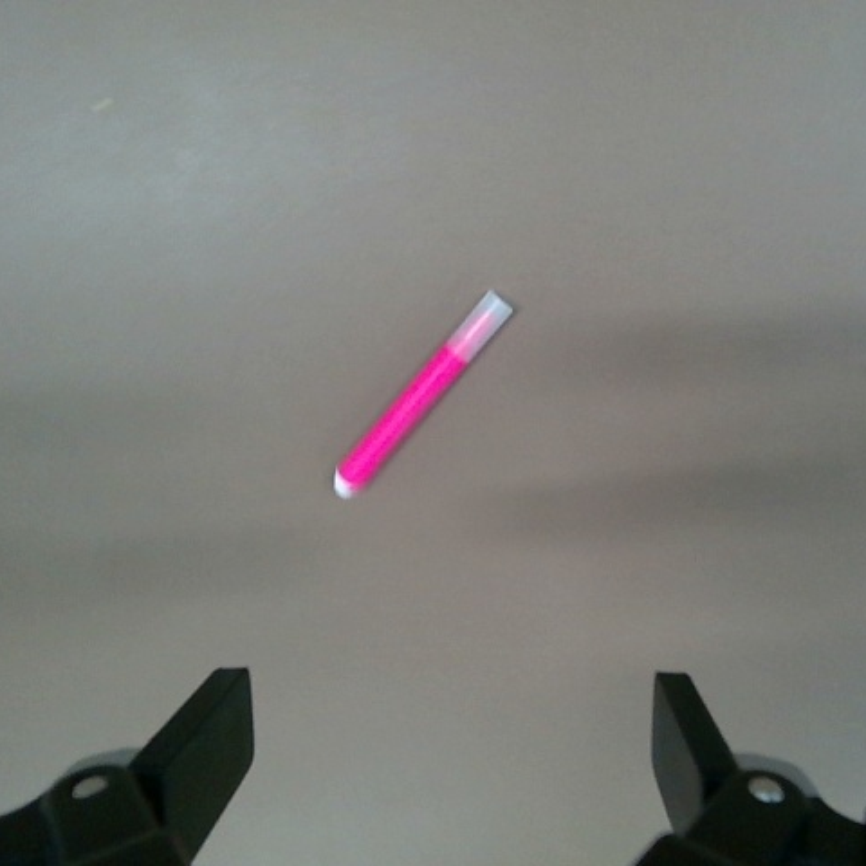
Counting only the direction the gripper points, the magenta pen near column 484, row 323 is ahead of the jaw tips by 20cm.
Pointing the fingers straight at the magenta pen calls for a shift of 0cm to the right and 9cm up.
